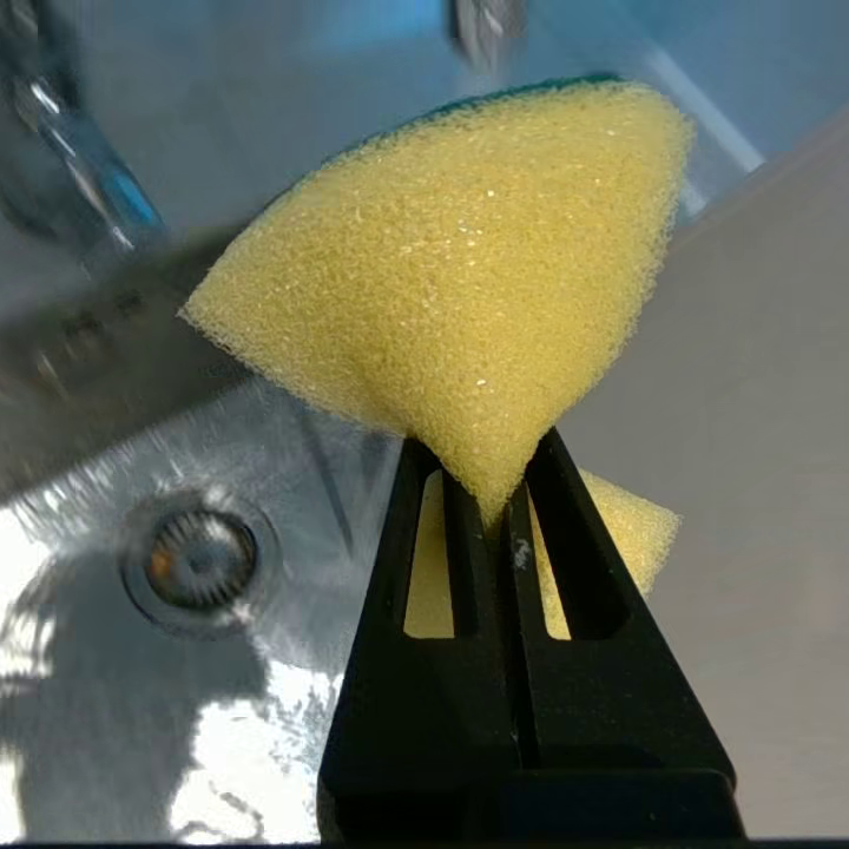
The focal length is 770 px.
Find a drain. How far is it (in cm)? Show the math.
Pixel: (203, 544)
Edge pixels: (123, 561), (277, 561)
Size in pixels = 277 - 123 = 154 px
Real size ≈ 10.6 cm
Depth = focal length × real size / size in pixels = 770 × 10.6 / 154 = 53.0 cm
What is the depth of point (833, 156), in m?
0.44
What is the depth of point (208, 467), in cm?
56.0
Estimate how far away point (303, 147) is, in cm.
46.2
